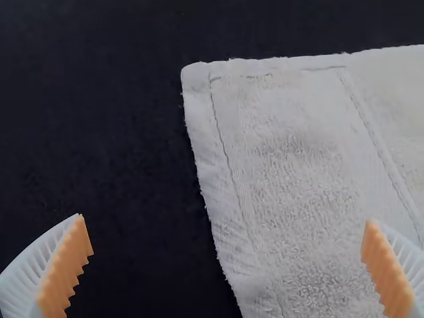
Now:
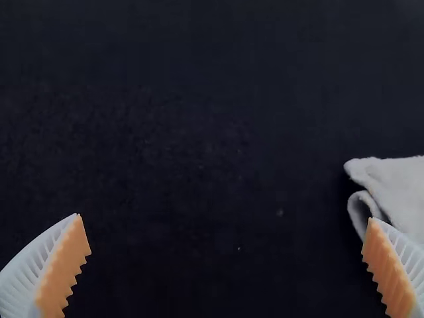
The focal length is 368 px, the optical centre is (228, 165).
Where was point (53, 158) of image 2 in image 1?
out of view
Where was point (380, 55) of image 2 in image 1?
out of view
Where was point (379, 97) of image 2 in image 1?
out of view
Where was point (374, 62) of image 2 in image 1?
out of view
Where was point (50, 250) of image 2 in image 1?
on the gripper
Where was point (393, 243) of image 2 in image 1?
on the gripper
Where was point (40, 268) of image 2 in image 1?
on the gripper
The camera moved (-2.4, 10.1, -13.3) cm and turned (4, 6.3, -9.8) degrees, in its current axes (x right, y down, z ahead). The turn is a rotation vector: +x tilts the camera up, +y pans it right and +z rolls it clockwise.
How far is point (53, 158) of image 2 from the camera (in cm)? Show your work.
In image 1: out of view, so can't triangulate
Depth ≈ 20.0 cm
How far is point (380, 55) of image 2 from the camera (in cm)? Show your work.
In image 1: out of view, so can't triangulate
Depth ≈ 34.8 cm
